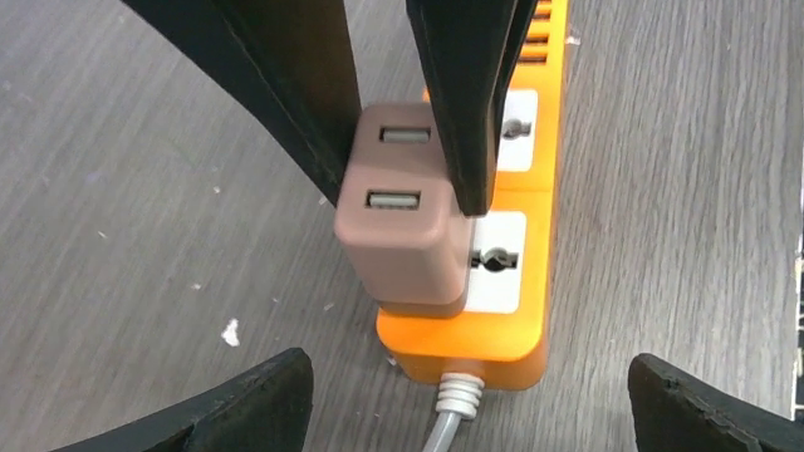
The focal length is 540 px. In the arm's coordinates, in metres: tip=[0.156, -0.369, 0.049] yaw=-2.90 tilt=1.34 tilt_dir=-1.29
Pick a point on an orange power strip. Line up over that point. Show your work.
Orange power strip: pixel (485, 343)
Going straight down, the gripper lands at: (470, 365)
Gap right in the picture ≈ 0.004 m
Gap up in the picture ≈ 0.005 m
Picture right, in the arm's axes = (cos(yaw), sin(yaw)) = (cos(-2.90), sin(-2.90)) = (-0.971, -0.239)
Picture up, in the arm's axes = (-sin(yaw), cos(yaw)) = (0.239, -0.971)
Move = gap right × picture right + gap up × picture up = 0.004 × (-0.971, -0.239) + 0.005 × (0.239, -0.971) = (-0.003, -0.006) m
Target = tip + move = (0.156, -0.369) + (-0.003, -0.006) = (0.153, -0.375) m
Distance to move = √((-0.003)² + (-0.006)²) = 0.007 m
Lined up before moving (within 0.02 m)? 0.007 < 0.02, so yes
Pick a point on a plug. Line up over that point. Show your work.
Plug: pixel (403, 227)
Going straight down, the gripper lands at: (470, 365)
Gap right in the picture ≈ -0.008 m
Gap up in the picture ≈ 0.015 m
Picture right, in the arm's axes = (cos(yaw), sin(yaw)) = (cos(-2.90), sin(-2.90)) = (-0.971, -0.239)
Picture up, in the arm's axes = (-sin(yaw), cos(yaw)) = (0.239, -0.971)
Move = gap right × picture right + gap up × picture up = -0.008 × (-0.971, -0.239) + 0.015 × (0.239, -0.971) = (0.011, -0.013) m
Target = tip + move = (0.156, -0.369) + (0.011, -0.013) = (0.167, -0.382) m
Distance to move = √(0.011² + (-0.013)²) = 0.017 m
Lined up before moving (within 0.02 m)? 0.017 < 0.02, so yes
